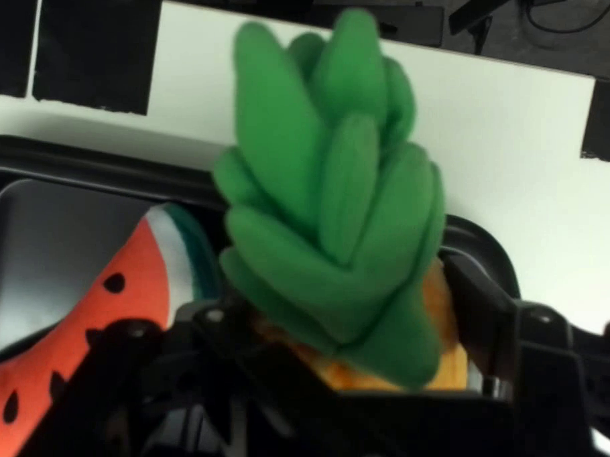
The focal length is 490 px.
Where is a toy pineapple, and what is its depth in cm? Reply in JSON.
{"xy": [339, 226], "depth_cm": 9.9}
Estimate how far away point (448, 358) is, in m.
0.132
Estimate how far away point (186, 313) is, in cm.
12.9
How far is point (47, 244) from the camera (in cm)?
21.7
